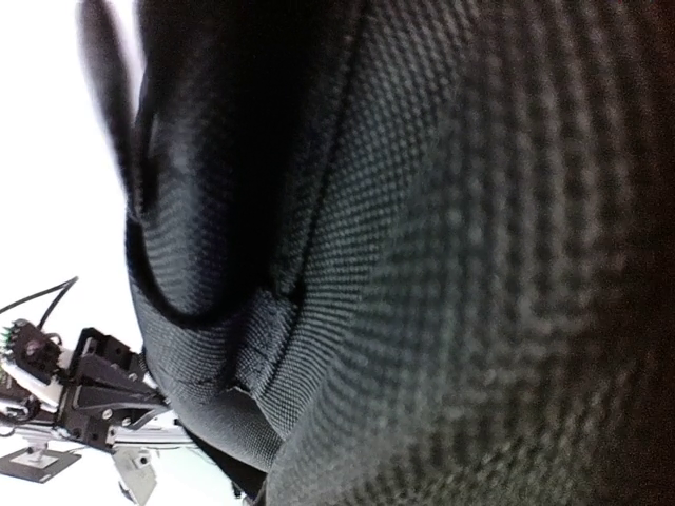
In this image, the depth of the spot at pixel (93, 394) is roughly 22 centimeters.
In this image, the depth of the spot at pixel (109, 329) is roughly 81 centimeters.
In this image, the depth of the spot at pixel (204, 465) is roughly 102 centimeters.
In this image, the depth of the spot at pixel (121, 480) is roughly 71 centimeters.
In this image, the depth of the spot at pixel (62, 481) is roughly 65 centimeters.
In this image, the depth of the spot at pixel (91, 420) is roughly 22 centimeters.
